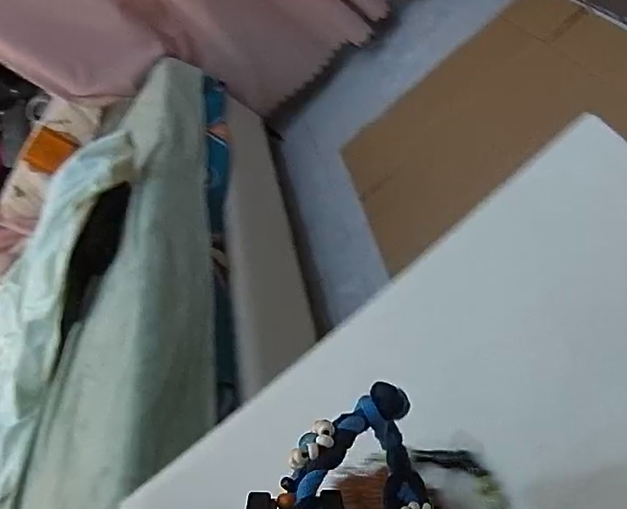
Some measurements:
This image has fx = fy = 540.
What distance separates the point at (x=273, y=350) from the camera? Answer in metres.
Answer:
The camera is 0.746 m from the point at (x=273, y=350).
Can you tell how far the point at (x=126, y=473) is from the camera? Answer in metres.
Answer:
0.433 m from the camera.
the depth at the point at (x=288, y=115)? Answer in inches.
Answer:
66.9 in or so.
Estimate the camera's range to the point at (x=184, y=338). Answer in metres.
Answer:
I'd estimate 0.620 m.
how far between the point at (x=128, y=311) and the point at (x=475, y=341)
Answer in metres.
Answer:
I get 0.496 m.
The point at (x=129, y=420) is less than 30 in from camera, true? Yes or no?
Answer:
yes
